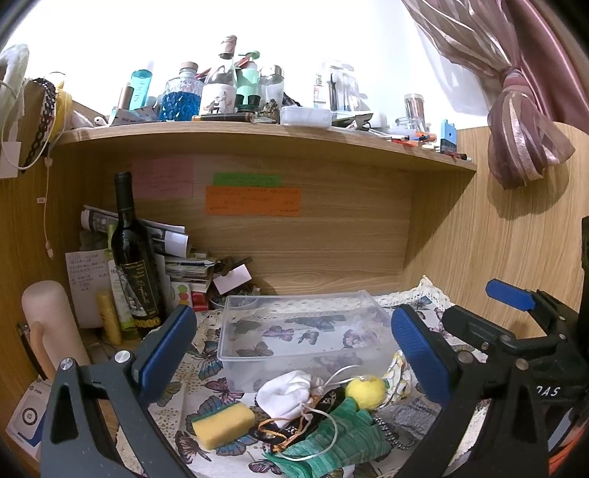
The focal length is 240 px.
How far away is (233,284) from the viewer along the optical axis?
1.468 feet

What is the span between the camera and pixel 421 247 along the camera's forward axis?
0.555 m

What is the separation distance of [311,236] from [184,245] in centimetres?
28.8

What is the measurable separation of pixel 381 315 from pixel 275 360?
0.200m

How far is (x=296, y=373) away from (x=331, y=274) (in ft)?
1.207

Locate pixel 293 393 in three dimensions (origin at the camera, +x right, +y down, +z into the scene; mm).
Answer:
(-1, 151, 194)

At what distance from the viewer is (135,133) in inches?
8.89

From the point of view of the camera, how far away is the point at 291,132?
275 mm

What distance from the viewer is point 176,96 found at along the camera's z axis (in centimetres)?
25.6

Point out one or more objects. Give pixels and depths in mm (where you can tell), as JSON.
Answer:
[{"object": "wooden shelf", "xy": [256, 136], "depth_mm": 282}, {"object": "empty clear plastic bin", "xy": [294, 333]}, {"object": "white pouch", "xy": [283, 393], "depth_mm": 200}, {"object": "yellow sponge", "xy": [222, 420], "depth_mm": 178}, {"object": "dark wine bottle", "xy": [135, 260], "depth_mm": 287}, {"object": "cream cylinder", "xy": [51, 325]}]

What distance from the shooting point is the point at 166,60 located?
1.245 ft

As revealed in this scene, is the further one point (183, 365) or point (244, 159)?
point (244, 159)

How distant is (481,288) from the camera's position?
1.184ft

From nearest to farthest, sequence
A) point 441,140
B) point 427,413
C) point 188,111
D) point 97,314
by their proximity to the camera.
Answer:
point 427,413 → point 188,111 → point 97,314 → point 441,140

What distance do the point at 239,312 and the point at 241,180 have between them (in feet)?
0.888

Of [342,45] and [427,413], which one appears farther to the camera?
[342,45]

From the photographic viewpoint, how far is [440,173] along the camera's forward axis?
47.4 centimetres

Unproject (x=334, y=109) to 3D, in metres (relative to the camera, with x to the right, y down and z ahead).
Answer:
(0.086, -0.281, 0.451)
